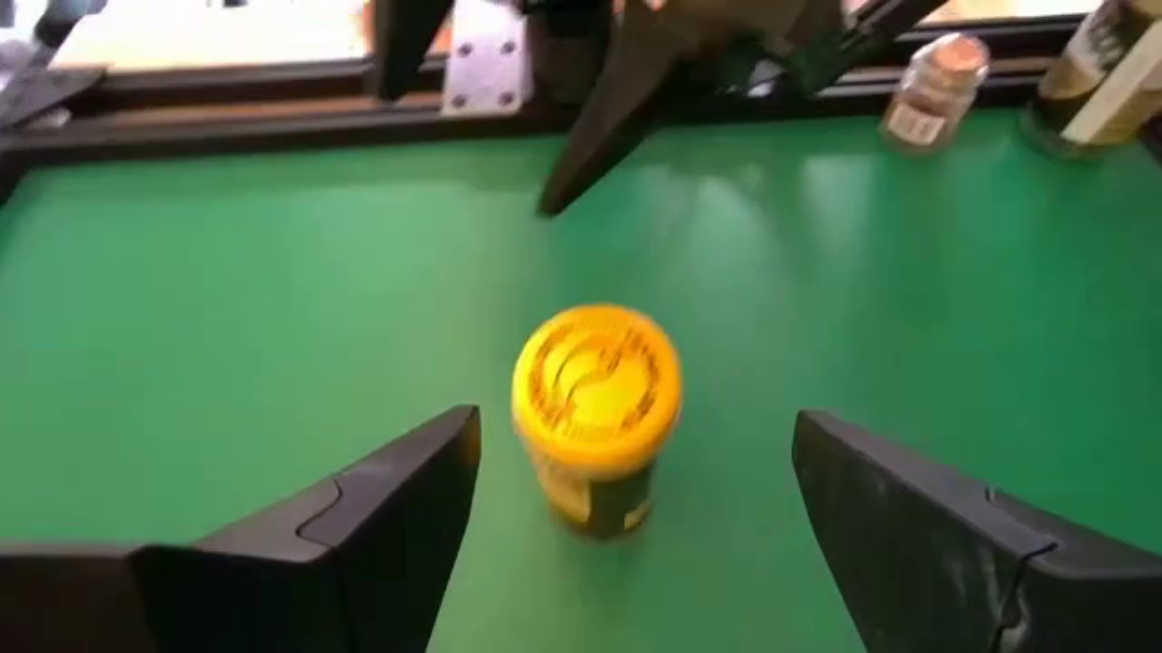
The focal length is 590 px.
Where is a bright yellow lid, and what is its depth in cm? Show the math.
Location: (600, 374)
Edges: (514, 387), (679, 387)
Size in the image = 679 − 514 = 165 px
Physical size ≈ 4.5 cm
Depth = focal length × physical size ÷ size in the image = 590 × 4.5 ÷ 165 = 16.1 cm
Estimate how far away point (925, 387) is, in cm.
28.0
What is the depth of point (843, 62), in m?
0.349
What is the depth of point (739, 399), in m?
0.279
